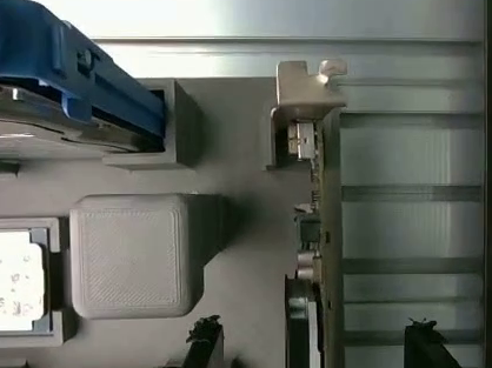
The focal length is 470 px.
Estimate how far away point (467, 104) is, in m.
0.251
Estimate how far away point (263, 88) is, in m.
0.248
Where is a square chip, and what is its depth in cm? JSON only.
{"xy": [1, 278], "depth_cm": 22.9}
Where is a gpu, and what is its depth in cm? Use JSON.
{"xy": [313, 295], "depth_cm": 17.6}
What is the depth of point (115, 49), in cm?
25.2
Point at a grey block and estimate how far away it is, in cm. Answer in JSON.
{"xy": [135, 255], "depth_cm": 10.5}
